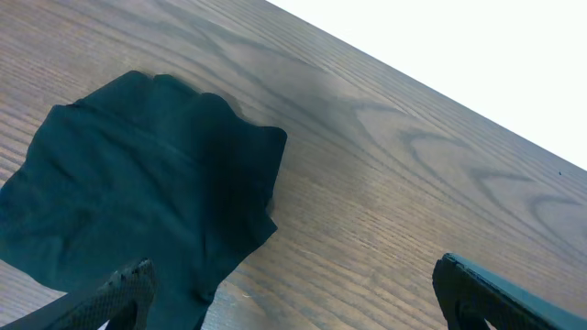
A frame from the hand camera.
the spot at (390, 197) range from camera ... 13.9 inches
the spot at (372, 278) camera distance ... 12.5 inches
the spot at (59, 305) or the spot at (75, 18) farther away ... the spot at (75, 18)
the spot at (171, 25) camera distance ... 13.8 inches
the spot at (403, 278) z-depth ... 12.8 inches
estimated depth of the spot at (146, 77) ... 11.7 inches
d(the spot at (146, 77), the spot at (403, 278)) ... 13.5 inches
